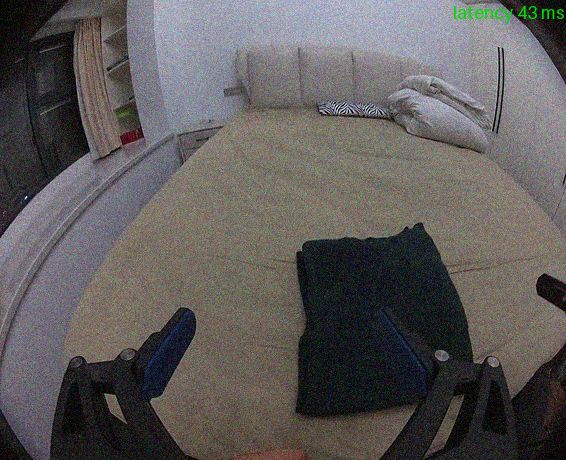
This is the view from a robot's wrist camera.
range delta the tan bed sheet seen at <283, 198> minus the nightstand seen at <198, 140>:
-148 centimeters
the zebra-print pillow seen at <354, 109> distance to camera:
152 centimeters
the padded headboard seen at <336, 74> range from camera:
161 centimeters
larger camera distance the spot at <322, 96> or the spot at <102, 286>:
The spot at <322, 96>
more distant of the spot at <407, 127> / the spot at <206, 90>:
The spot at <206, 90>
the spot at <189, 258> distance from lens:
33 centimeters
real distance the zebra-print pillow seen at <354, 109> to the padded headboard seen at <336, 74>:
53 centimeters
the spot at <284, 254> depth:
33 centimeters
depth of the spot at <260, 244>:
35 centimeters
